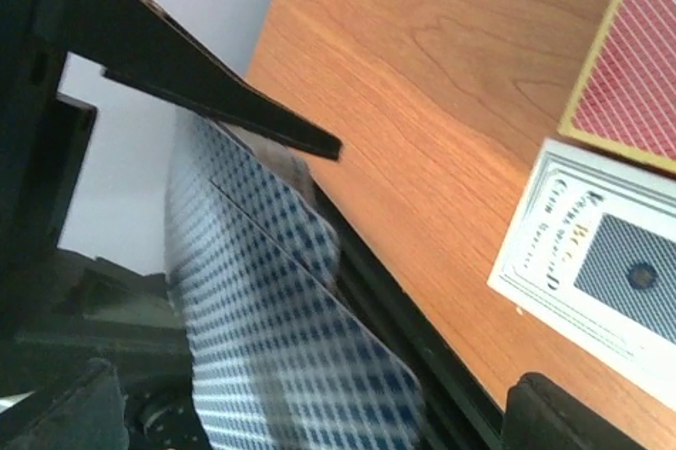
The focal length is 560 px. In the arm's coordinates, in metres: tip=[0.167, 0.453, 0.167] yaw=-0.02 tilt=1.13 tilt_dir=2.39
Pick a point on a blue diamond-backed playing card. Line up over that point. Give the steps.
Blue diamond-backed playing card: pixel (309, 412)
Spot straight below the gripper: (318, 398)
Offset right in the picture ≈ 0.007 m
Offset up in the picture ≈ -0.001 m
Picture right, in the arm's axes = (cos(yaw), sin(yaw)) = (cos(-0.02), sin(-0.02)) = (1.000, -0.020)
Picture up, in the arm's axes = (-sin(yaw), cos(yaw)) = (0.020, 1.000)
Move = offset right × picture right + offset up × picture up = 0.007 × (1.000, -0.020) + (-0.001) × (0.020, 1.000) = (0.007, -0.001) m
Target = tip + move = (0.167, 0.453) + (0.007, -0.001) = (0.174, 0.452) m
Distance to move = √(0.007² + (-0.001)²) = 0.007 m
Lined up already (within 0.02 m)? 0.007 < 0.02, so yes
